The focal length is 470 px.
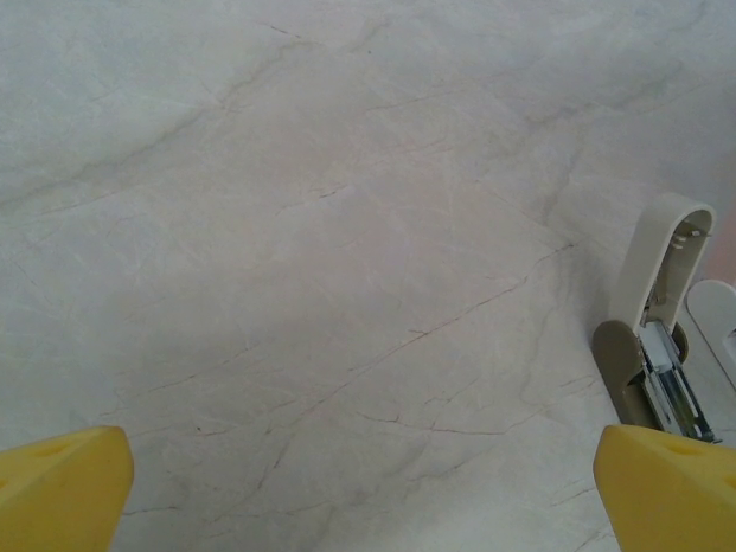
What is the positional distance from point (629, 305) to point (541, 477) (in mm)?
80

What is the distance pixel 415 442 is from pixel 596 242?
0.145 meters

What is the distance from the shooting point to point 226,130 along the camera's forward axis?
227 mm

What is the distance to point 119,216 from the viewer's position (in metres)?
0.197

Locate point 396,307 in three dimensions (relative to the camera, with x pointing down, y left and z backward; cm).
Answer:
(1.4, -1.2, -20.5)

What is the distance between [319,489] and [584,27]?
0.344 m

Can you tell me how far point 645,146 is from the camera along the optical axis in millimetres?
285

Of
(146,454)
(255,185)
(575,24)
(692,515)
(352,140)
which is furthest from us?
(575,24)

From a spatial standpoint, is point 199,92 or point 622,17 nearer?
point 199,92

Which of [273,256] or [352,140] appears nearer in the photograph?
[273,256]

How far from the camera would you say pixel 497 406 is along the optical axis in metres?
0.195

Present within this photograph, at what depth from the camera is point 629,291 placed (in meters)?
0.195

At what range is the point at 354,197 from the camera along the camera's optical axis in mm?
226

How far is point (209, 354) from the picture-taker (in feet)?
0.591

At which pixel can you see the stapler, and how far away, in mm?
[657,334], 199 mm

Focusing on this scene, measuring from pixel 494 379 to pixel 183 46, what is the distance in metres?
0.231

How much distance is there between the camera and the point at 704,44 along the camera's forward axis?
349 mm

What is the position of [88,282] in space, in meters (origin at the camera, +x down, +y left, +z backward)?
(0.003, 0.112, -0.182)
